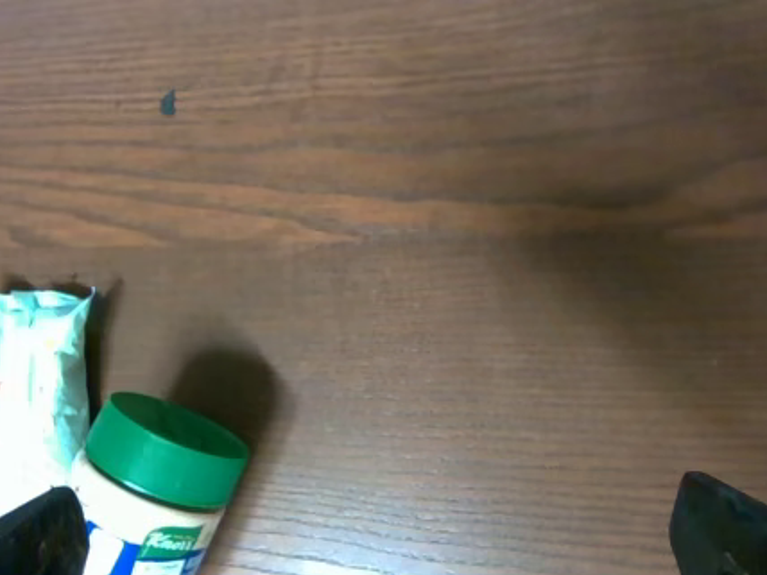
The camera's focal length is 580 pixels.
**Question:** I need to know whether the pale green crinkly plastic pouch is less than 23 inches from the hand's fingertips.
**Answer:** yes

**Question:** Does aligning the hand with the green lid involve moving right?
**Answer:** no

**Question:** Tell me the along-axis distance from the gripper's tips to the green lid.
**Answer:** approximately 4.4 inches

